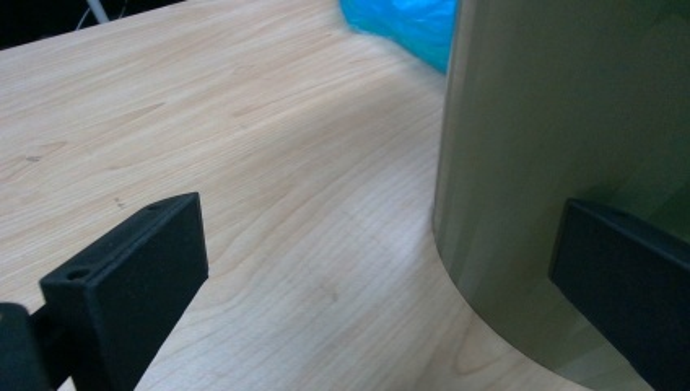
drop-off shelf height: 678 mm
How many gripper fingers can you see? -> Two gripper fingers are visible.
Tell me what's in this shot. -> A wrist camera view of a pale wood-grain surface with two black gripper fingers, a large olive-grey curved object on the right and something shiny and blue at the top.
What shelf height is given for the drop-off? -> The drop-off shelf height is 678 mm.
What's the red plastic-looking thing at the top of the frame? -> It's bright blue rather than red, and it looks like a piece of thin plastic, maybe a bag.
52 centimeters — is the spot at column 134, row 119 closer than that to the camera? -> yes
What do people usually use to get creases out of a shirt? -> A clothes iron
